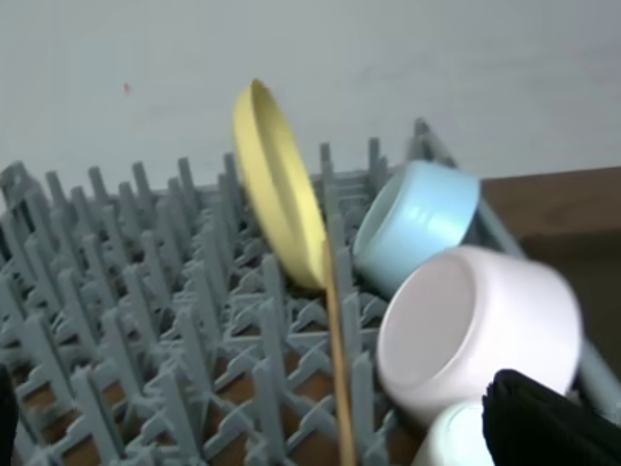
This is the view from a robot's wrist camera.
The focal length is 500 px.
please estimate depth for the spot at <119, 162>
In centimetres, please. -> 60.5 cm
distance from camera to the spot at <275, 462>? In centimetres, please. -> 31.2 cm
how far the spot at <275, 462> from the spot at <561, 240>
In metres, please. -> 0.353 m
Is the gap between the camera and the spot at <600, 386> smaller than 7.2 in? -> no
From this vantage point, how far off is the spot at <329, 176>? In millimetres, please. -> 545 mm
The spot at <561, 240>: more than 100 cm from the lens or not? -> no
